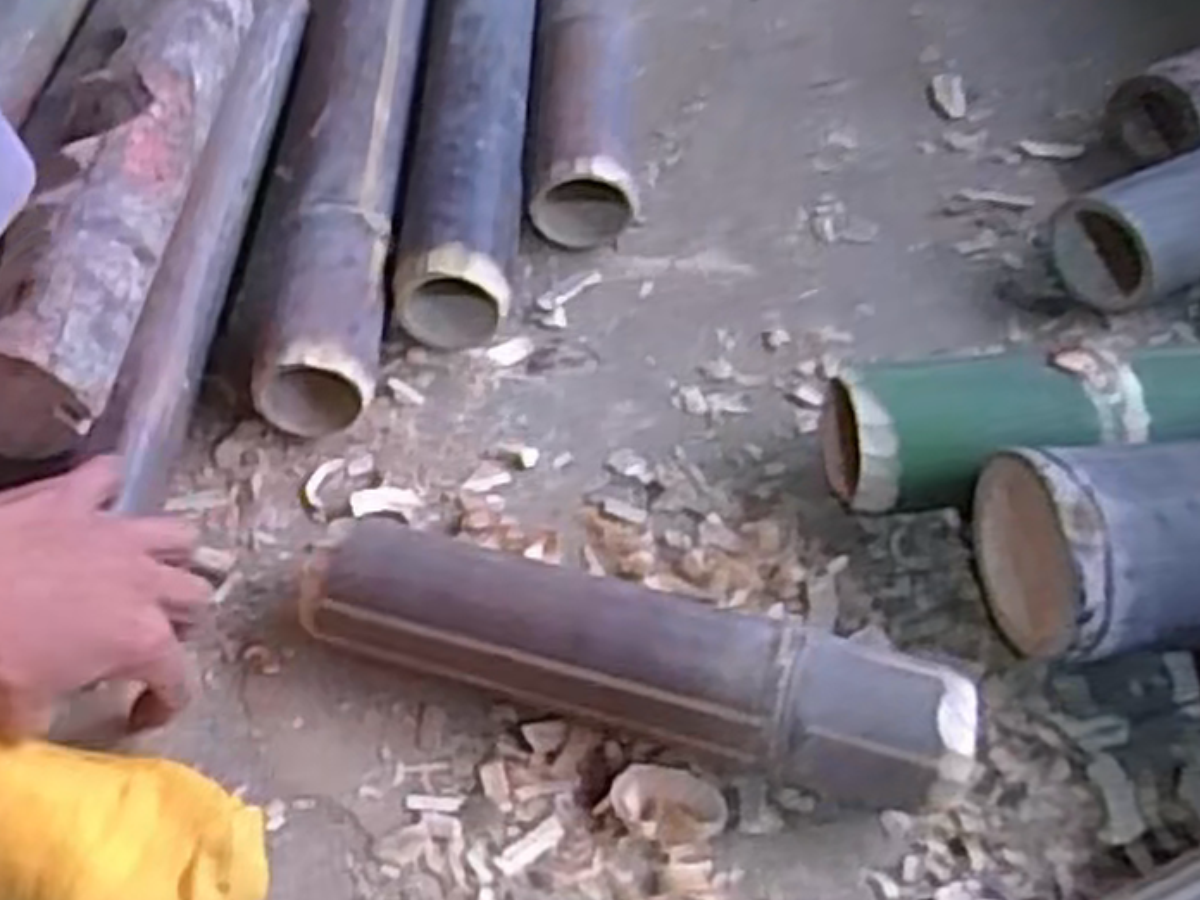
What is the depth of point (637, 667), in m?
0.50
